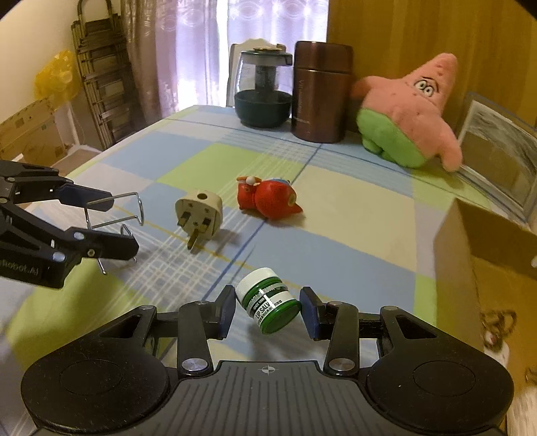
(1) Grasp planning: width of the red toy?
Solution: ~0.04 m
(2) What would a ruler say the red toy is, lengthwise?
Solution: ~0.06 m
(3) How much distance separates the camera from the red toy?
Solution: ~0.25 m
(4) Along the viewing direction, how far away is the brown flask?
Solution: ~0.35 m
